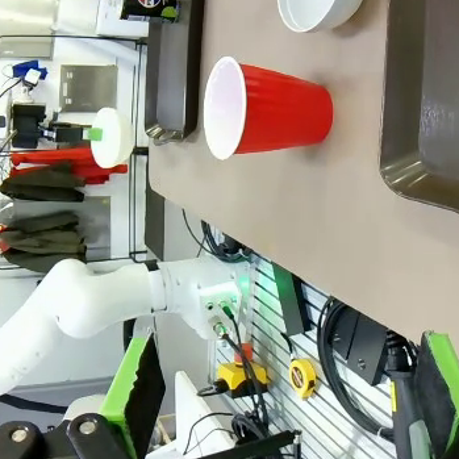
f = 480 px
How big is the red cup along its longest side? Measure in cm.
13.1 centimeters

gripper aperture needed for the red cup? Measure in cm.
7.6 centimeters

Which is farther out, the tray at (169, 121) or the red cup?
The tray

